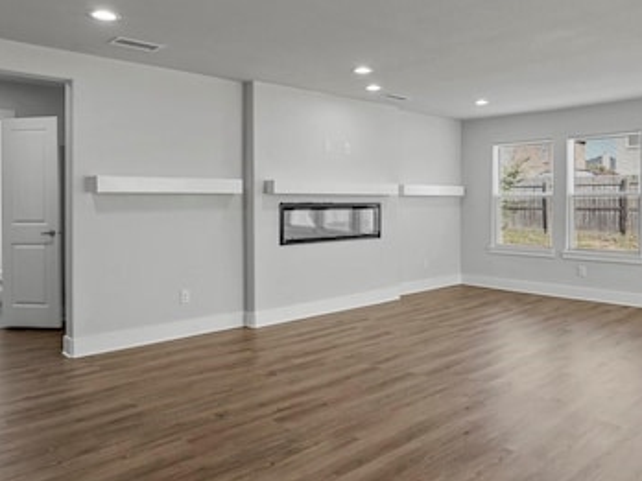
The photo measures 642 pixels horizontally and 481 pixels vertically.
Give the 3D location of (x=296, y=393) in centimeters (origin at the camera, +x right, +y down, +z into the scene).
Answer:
(-15, 100, 378)

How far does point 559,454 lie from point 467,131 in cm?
625

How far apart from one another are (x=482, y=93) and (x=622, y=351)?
308 centimetres

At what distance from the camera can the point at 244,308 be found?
5842 millimetres

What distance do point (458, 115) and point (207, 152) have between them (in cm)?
401

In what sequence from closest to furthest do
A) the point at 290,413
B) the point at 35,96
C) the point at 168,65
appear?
the point at 290,413, the point at 168,65, the point at 35,96

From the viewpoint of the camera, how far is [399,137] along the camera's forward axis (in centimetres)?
729

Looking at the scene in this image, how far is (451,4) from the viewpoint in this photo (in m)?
3.32

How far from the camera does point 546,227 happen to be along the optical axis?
299 inches

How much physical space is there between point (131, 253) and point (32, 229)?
1.54 m

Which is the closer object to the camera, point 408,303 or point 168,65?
point 168,65

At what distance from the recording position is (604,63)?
4719 mm

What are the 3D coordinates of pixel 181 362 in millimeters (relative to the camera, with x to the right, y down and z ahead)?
(-1086, 945, 4549)

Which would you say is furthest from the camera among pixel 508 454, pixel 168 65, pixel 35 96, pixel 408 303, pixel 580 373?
pixel 408 303

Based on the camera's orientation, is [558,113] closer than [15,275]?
No

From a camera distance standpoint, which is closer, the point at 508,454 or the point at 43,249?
the point at 508,454

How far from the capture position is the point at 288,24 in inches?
148

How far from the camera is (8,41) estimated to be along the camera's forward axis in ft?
14.1

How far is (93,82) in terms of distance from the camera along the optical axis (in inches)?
187

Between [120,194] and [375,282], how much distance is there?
3.30m

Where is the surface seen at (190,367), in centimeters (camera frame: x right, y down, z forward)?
(-98, 96, 440)

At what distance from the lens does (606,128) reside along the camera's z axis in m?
6.75

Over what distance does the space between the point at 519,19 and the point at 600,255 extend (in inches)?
171
